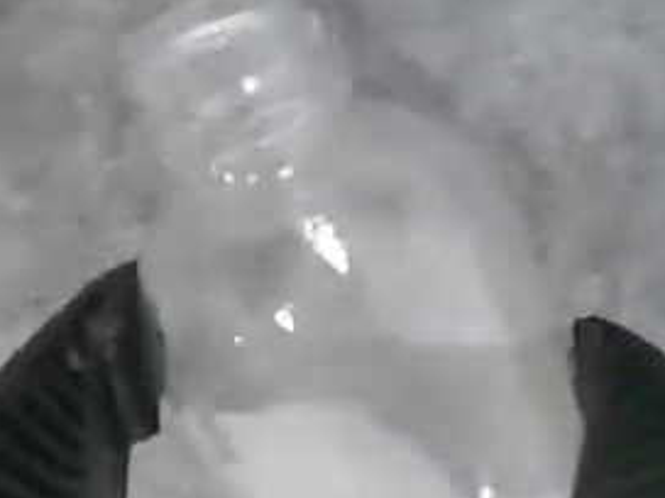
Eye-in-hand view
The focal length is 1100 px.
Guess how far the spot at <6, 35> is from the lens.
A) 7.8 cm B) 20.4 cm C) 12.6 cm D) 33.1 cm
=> C
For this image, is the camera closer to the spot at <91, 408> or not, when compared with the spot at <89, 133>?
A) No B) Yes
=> B
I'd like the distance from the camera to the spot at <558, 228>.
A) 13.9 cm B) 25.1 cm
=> A
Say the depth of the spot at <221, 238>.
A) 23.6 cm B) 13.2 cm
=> B
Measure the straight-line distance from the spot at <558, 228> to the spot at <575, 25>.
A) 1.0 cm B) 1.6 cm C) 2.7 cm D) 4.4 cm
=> C
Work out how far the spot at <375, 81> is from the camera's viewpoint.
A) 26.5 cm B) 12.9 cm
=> B
